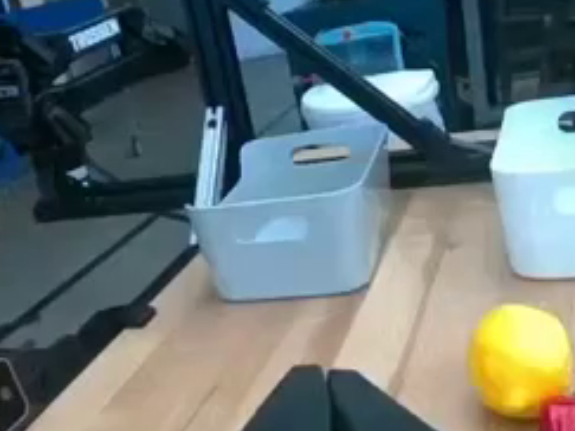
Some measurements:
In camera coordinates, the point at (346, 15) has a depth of 2858 mm.
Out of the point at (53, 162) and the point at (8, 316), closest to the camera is the point at (53, 162).
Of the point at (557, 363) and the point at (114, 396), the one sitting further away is the point at (114, 396).
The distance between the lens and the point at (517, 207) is 511 mm.
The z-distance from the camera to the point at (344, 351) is 489 mm.
